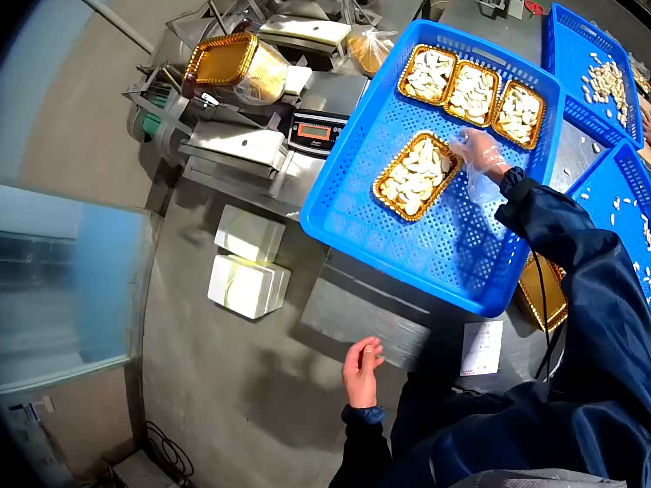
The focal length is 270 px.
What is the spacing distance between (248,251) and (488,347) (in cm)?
112.0

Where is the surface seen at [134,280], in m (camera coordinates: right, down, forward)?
(-1.590, 0.299, 1.769)

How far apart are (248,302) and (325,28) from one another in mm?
1088

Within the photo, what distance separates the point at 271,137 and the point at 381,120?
0.842 feet

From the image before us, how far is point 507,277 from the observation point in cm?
40.3

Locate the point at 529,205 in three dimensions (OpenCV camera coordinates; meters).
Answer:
(0.288, -0.056, 0.297)

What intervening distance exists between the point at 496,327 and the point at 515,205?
380 millimetres

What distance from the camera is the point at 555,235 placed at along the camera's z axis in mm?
255

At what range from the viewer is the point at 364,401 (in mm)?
376

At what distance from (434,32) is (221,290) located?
1276mm

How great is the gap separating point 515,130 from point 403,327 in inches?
21.71

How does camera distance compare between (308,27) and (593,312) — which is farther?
(308,27)

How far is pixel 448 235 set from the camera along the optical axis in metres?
0.508

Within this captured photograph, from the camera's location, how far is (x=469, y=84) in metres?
0.497

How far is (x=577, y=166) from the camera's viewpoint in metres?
0.497

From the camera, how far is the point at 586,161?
19.05 inches

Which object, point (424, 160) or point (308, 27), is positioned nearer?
point (424, 160)

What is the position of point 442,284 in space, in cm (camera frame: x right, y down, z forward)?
(23.5, 8.3, 49.8)

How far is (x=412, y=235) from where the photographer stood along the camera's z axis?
20.65 inches

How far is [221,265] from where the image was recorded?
123.1cm

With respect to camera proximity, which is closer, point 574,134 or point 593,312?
point 593,312
